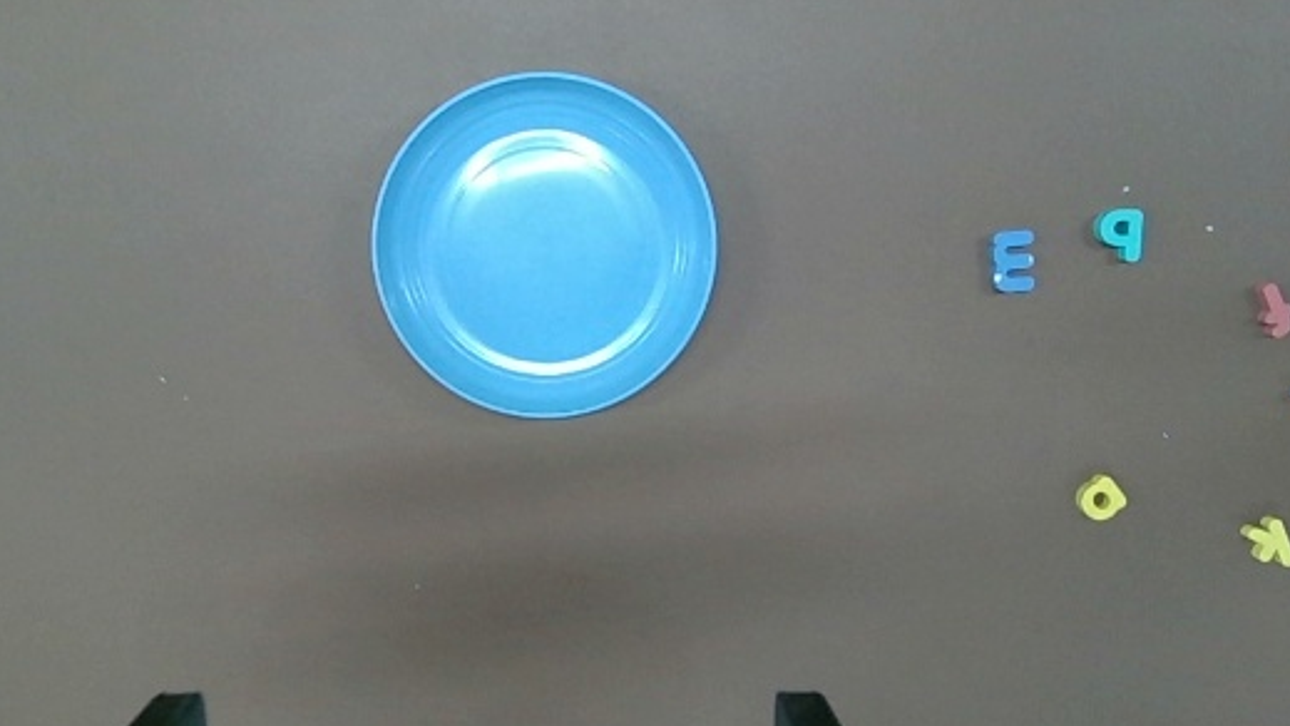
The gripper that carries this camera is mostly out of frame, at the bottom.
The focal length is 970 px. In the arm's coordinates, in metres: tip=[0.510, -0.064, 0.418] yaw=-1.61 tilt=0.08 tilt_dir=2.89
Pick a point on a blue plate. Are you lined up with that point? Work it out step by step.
Blue plate: at (543, 239)
Spot straight below the gripper: (549, 340)
Gap right in the image: about -0.003 m
Gap up in the image: about 0.059 m
Image right, in the arm's axes = (cos(yaw), sin(yaw)) = (cos(-1.61), sin(-1.61)) = (-0.039, -0.999)
Image up, in the arm's axes = (-sin(yaw), cos(yaw)) = (0.999, -0.039)
Move = gap right * image right + gap up * image up = -0.003 * (-0.039, -0.999) + 0.059 * (0.999, -0.039) = (0.059, 0.001) m
New position = tip + move = (0.510, -0.064) + (0.059, 0.001) = (0.569, -0.063) m
Length of the move = sqrt(0.059^2 + 0.001^2) = 0.059 m
Lined up (within 0.02 m)? 0.059 >= 0.02, so no
